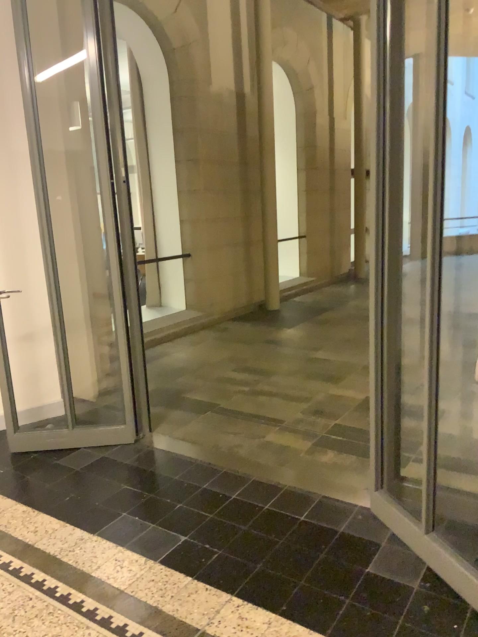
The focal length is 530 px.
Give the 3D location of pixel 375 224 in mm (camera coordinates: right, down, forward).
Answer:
(642, -408, 2463)

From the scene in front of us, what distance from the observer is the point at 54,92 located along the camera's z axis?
3.81 m

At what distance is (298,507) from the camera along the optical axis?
2625 millimetres

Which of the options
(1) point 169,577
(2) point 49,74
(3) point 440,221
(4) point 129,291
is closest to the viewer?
(3) point 440,221

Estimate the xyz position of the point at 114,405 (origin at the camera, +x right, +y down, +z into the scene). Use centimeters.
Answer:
(-94, 72, 402)

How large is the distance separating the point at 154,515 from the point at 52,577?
0.55 metres

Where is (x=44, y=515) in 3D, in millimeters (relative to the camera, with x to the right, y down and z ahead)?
(-982, 1036, 2691)

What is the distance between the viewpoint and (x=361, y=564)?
86.7 inches

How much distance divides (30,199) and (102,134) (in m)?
0.88

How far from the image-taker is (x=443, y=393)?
2129mm

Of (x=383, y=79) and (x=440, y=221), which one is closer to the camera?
(x=440, y=221)

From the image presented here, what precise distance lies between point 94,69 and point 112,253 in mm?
1062

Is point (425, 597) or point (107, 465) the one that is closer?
point (425, 597)

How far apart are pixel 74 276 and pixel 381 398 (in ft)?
9.14

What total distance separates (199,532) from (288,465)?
773mm

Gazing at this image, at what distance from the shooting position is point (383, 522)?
245 cm

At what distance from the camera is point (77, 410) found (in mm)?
3889

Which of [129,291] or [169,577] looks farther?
[129,291]

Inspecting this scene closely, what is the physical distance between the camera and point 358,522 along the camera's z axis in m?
2.47

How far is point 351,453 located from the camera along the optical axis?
3.19 m

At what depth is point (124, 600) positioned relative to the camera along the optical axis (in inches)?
82.0

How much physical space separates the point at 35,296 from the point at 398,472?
2.76 metres

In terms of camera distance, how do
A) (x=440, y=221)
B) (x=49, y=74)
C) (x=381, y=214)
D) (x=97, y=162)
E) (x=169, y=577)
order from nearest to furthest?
(x=440, y=221)
(x=169, y=577)
(x=381, y=214)
(x=97, y=162)
(x=49, y=74)
